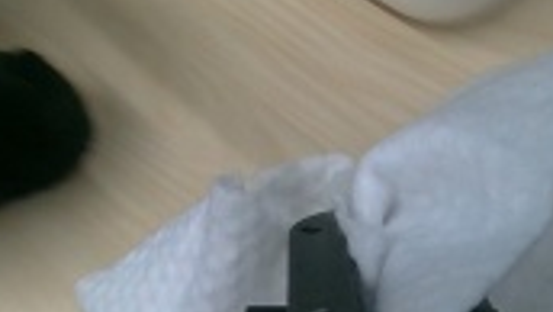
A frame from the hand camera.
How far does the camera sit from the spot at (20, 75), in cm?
23.4
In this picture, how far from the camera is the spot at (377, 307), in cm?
8.6
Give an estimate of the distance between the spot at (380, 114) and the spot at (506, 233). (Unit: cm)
18.0
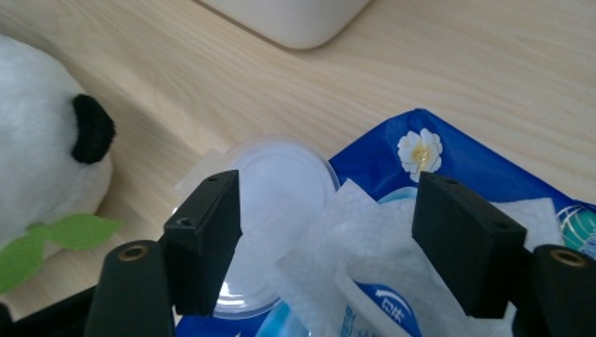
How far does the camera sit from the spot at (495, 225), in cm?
6.6
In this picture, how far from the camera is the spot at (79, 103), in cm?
15.8
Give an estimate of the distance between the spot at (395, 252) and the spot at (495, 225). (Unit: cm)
5.1
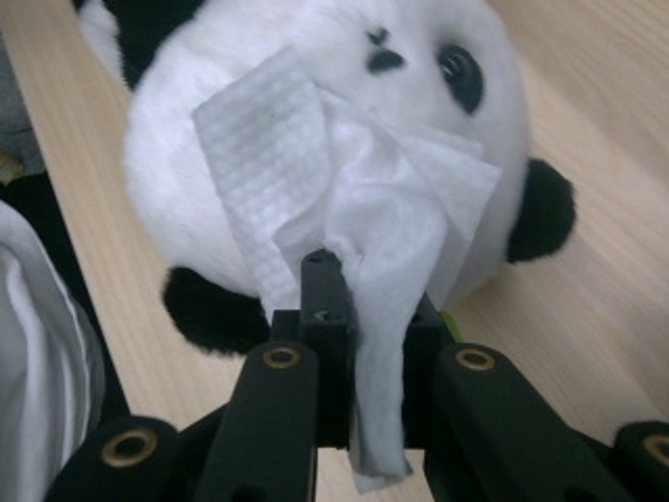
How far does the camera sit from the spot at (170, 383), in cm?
19.6
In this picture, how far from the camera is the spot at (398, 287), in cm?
8.5
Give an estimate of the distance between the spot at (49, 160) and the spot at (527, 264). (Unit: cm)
26.0
